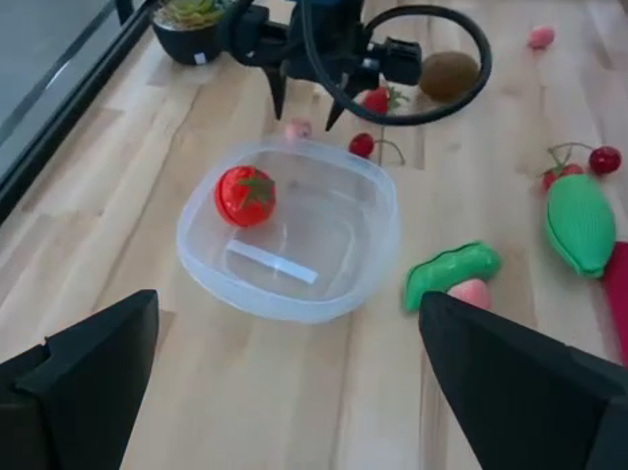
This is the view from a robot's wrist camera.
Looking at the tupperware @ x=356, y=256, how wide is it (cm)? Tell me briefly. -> Around 18.4cm, I'd say.
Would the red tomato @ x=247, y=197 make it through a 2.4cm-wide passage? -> no
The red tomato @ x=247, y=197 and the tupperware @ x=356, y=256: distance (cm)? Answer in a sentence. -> I'd say 11.0cm.
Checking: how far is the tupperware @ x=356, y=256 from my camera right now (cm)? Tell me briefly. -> About 38.3cm.
